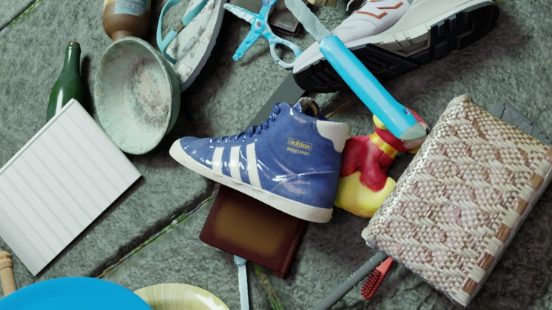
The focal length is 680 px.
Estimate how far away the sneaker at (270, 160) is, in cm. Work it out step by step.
Opposite edges: (172, 144), (331, 215)
Real size parallel to the image plane: about 20.2 cm
Apparent size = sqrt((331 - 172)^2 + (215 - 144)^2) = 174 px
Distance from the camera = focal length * real size / apparent size = 680 * 20.2 / 174 = 78.9 cm
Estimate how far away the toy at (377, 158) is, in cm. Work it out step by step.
Opposite edges: (386, 126), (336, 206)
Real size parallel to the image plane: about 10.5 cm
Apparent size = sqrt((386 - 336)^2 + (206 - 126)^2) = 94 px
Distance from the camera = focal length * real size / apparent size = 680 * 10.5 / 94 = 76.0 cm
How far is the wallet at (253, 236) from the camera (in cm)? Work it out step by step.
Opposite edges: (209, 211), (297, 250)
Real size parallel to the image plane: about 11.4 cm
Apparent size = sqrt((297 - 209)^2 + (250 - 211)^2) = 96 px
Distance from the camera = focal length * real size / apparent size = 680 * 11.4 / 96 = 80.8 cm
